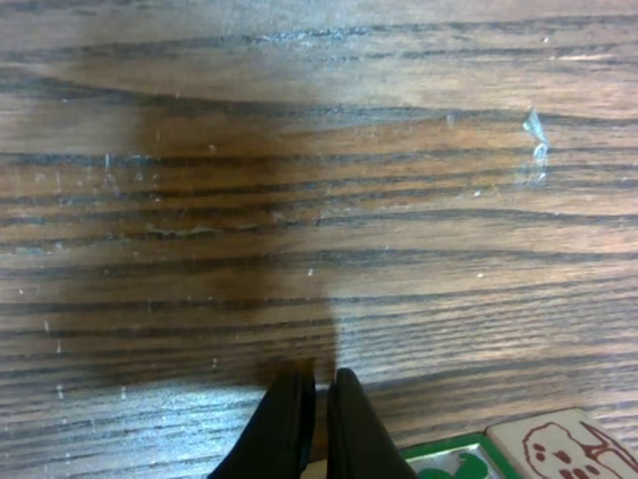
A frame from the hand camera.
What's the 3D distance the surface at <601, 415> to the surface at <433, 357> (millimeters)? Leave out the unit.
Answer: 59
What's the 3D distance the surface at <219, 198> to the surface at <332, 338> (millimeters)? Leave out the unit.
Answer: 41
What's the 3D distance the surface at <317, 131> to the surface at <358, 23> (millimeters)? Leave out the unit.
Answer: 22
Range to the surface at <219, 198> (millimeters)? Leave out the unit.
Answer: 86
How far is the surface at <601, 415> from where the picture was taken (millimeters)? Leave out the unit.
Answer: 124
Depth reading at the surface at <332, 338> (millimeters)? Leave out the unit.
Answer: 100
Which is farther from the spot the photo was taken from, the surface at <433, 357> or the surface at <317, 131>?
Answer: surface at <433, 357>
